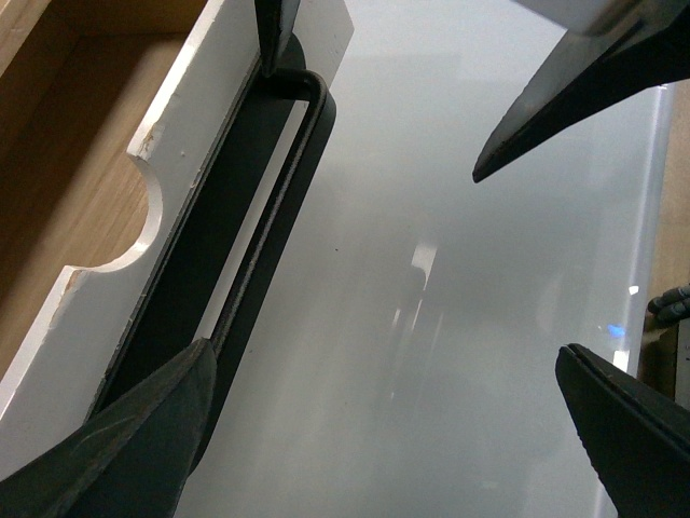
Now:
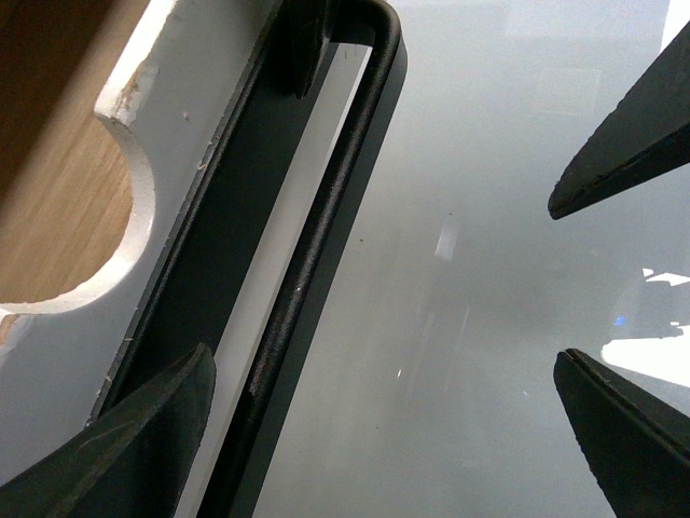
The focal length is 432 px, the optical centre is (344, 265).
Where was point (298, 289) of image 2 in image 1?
[252, 262]
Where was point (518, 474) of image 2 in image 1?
[459, 438]
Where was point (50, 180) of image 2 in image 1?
[86, 201]
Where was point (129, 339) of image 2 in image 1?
[145, 295]
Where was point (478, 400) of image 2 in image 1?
[429, 379]
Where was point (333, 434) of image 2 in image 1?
[311, 411]
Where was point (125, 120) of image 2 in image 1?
[145, 157]
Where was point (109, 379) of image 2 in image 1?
[131, 319]
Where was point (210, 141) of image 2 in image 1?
[199, 169]
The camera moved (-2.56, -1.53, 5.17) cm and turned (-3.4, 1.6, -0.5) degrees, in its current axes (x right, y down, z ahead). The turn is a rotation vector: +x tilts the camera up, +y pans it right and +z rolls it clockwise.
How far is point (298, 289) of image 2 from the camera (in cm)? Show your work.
In image 1: (252, 262)
Lens distortion: small
With the camera's turn undone = (252, 262) rotated by (3.4, -1.6, 0.5) degrees = (239, 235)
Parallax in x = 239 - 298 = -59 px
Pixels from centre = 239 - 344 = -105 px
Depth = (focal length * move right - pixels from centre * move ahead) / parallax = (432 * (-2.56) - (-105) * 5.17) / (-59) = (-1105.92 - (-542.85)) / (-59) = -563.07 / (-59) = 9.5 cm
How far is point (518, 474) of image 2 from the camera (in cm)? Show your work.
In image 1: (459, 438)
Lens distortion: small
With the camera's turn undone = (459, 438) rotated by (3.4, -1.6, 0.5) degrees = (442, 409)
Parallax in x = 442 - 518 = -76 px
Pixels from centre = 442 - 344 = 98 px
Depth = (focal length * move right - pixels from centre * move ahead) / parallax = (432 * (-2.56) - 98 * 5.17) / (-76) = (-1105.92 - 506.66) / (-76) = -1612.58 / (-76) = 21.2 cm
